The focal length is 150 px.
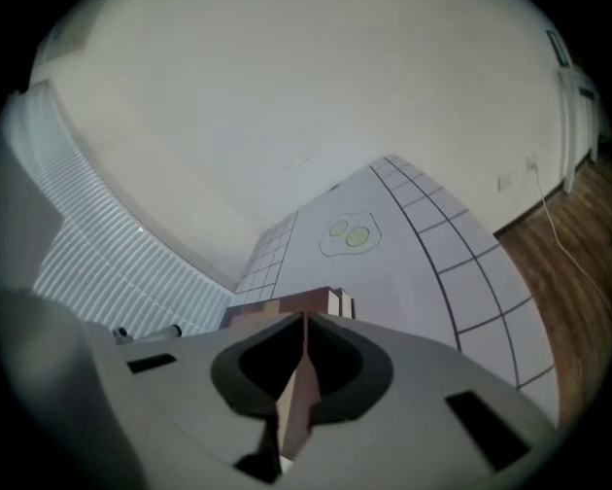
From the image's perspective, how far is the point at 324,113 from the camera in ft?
1.076

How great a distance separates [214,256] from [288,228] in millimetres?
274

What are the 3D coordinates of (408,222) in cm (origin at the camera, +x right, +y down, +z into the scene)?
(16.2, -3.6, 20.3)

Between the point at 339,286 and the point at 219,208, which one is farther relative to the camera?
the point at 219,208

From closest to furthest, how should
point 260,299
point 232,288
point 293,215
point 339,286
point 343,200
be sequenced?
point 339,286
point 260,299
point 343,200
point 232,288
point 293,215

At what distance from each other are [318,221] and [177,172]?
59.7 cm

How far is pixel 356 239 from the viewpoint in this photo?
26.0 centimetres

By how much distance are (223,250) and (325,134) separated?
517 millimetres

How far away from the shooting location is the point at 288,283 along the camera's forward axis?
1.023 ft

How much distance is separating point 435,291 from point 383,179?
11.32 inches

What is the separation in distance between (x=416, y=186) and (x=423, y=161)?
0.268 m

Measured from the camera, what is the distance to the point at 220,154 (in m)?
0.437

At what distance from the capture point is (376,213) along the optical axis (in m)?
0.264

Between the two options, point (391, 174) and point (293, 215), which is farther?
point (293, 215)

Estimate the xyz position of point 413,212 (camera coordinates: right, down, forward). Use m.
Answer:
(0.175, -0.053, 0.206)

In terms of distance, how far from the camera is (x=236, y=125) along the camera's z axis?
367mm

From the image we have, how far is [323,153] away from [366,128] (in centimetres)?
15.1

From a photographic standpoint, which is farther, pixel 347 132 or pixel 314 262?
pixel 347 132

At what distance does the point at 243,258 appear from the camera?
553mm

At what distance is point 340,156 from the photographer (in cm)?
41.0

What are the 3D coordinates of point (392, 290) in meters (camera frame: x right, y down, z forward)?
(0.107, 0.056, 0.162)

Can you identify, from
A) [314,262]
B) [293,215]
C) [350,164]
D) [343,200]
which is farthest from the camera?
[293,215]

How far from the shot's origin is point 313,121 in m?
0.347
